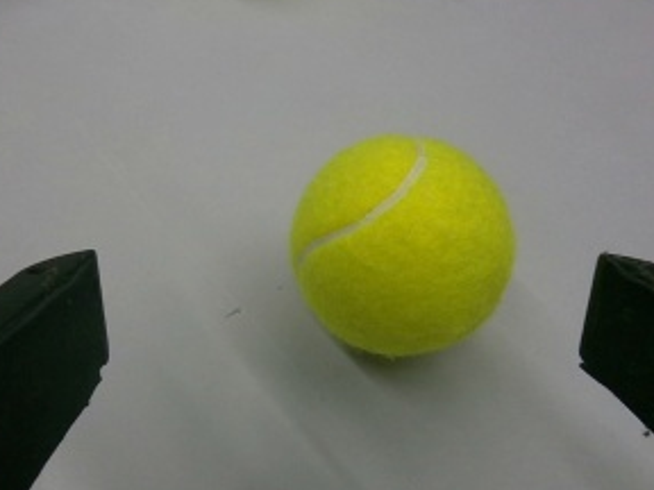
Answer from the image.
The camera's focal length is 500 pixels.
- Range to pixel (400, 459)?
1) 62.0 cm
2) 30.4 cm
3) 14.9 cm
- 3
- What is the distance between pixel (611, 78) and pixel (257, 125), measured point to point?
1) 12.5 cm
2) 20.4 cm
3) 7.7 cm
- 2
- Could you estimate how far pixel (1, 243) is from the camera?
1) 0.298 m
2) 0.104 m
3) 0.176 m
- 3
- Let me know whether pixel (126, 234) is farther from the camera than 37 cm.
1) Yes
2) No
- 2
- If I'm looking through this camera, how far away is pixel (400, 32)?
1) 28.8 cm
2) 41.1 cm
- 1
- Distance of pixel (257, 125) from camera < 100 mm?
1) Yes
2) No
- 2
